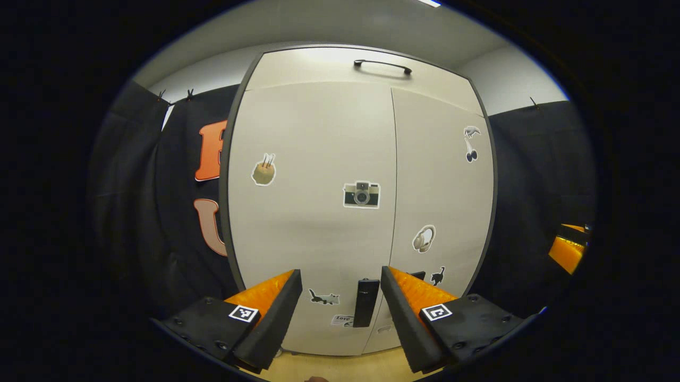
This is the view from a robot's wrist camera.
Between the spot at pixel (201, 226) and the shoe cabinet at (298, 132), how far is it?
A. 115.1 centimetres
B. 73.6 centimetres
B. 73.6 centimetres
Would the spot at pixel (217, 211) be farther from the viewpoint than the spot at pixel (298, 245)?
A. Yes
B. No
A. Yes
Let me know the depth of the spot at pixel (333, 82).
A. 5.6 centimetres
B. 23.9 centimetres
C. 9.1 centimetres
D. 14.7 centimetres
B. 23.9 centimetres
Find the distance between the spot at pixel (375, 205) and the camera.
A. 65.7 centimetres
B. 14.8 centimetres
C. 24.4 centimetres
D. 40.0 centimetres
C. 24.4 centimetres
Depth estimate for the shoe cabinet at (298, 132), please.
A. 100.8 centimetres
B. 61.9 centimetres
C. 23.3 centimetres
D. 38.0 centimetres
C. 23.3 centimetres
please estimate depth for the spot at pixel (369, 234)
A. 24.6 centimetres
B. 4.7 centimetres
C. 8.2 centimetres
D. 14.2 centimetres
A. 24.6 centimetres
The spot at pixel (414, 206): more than 45 centimetres from the lens or not?
A. Yes
B. No
B. No
